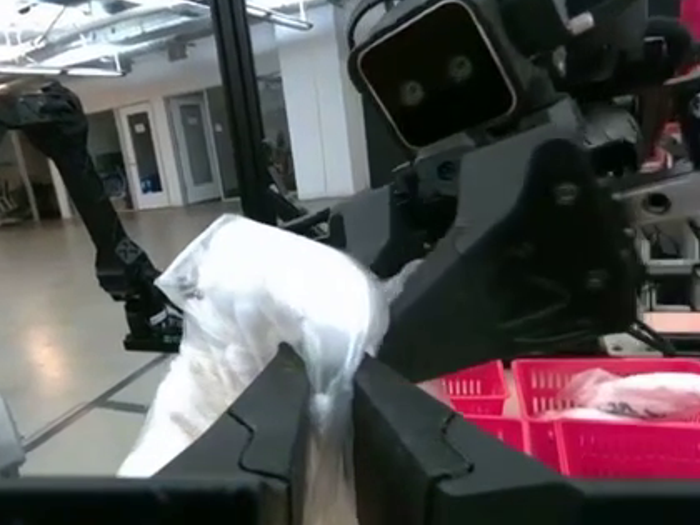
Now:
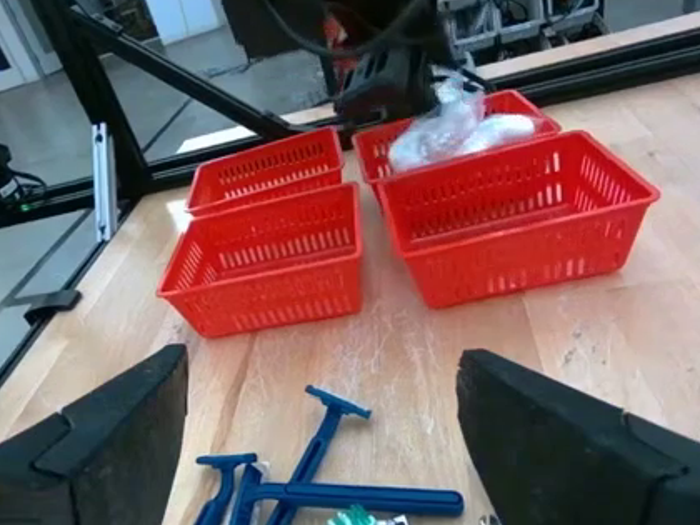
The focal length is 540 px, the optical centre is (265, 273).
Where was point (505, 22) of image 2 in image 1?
[655, 255]
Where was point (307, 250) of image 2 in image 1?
hidden
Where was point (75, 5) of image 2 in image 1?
[271, 186]
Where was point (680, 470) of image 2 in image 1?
on the gripper
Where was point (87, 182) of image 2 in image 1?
hidden
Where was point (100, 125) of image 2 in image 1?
hidden
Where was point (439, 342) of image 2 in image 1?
out of view
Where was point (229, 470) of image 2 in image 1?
out of view
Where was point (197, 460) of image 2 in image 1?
out of view
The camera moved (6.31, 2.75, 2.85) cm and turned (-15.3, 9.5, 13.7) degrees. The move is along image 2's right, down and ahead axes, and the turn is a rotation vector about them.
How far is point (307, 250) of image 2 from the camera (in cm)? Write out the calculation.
Same point in image 1: hidden, so can't triangulate
Estimated depth ≈ 47.7 cm
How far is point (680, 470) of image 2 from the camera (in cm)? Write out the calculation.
Same point in image 1: it moves with the camera, so can't triangulate
Estimated depth ≈ 5.8 cm
